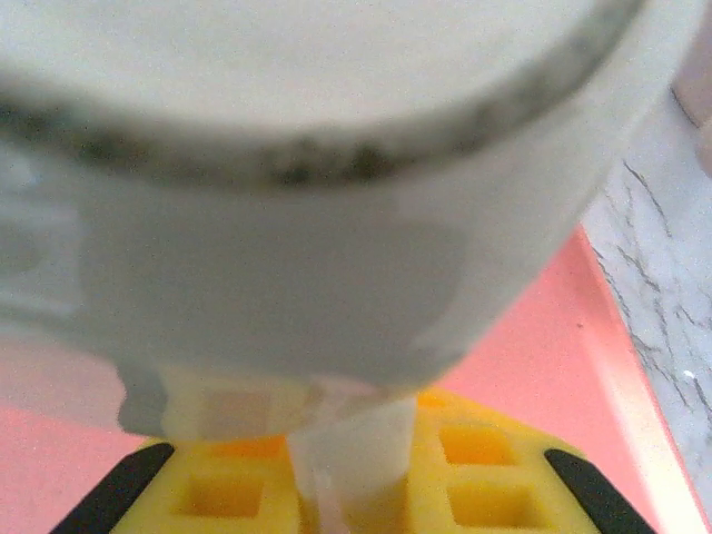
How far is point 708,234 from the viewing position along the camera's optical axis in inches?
6.87

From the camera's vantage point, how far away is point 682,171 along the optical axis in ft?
0.571

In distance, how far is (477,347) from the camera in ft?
0.428

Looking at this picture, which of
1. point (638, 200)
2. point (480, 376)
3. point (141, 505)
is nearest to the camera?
point (141, 505)

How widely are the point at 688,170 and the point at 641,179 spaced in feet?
0.080

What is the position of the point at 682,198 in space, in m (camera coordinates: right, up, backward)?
(0.132, 0.027, -0.173)

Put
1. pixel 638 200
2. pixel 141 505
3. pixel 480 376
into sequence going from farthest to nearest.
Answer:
pixel 638 200
pixel 480 376
pixel 141 505

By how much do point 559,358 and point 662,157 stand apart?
9.4 cm

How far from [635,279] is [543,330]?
0.157ft

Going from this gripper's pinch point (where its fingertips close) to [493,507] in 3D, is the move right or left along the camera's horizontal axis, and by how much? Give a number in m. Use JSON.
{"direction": "right", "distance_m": 0.016}

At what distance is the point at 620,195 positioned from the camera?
0.165 meters

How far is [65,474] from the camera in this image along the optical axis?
11.3cm

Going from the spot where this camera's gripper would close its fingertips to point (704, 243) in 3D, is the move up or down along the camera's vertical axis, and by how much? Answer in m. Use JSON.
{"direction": "up", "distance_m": 0.039}

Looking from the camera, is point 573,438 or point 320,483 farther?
point 573,438

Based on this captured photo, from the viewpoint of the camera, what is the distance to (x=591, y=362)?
0.499ft

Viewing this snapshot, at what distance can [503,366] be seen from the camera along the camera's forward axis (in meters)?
0.144

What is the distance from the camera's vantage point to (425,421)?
0.233 feet

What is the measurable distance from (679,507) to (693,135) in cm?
14.3

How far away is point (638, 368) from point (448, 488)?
119 mm

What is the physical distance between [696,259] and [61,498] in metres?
0.230

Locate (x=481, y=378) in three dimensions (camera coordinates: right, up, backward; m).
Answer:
(0.041, -0.037, -0.142)

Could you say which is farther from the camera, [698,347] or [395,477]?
[698,347]

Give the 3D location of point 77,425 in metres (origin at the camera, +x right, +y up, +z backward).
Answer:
(-0.074, -0.043, -0.114)

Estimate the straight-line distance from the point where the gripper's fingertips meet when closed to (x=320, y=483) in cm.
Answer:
3.9

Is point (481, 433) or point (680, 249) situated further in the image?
point (680, 249)

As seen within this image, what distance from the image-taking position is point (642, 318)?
0.163 metres

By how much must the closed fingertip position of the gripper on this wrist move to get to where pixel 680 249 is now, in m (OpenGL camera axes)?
(0.128, 0.036, -0.075)
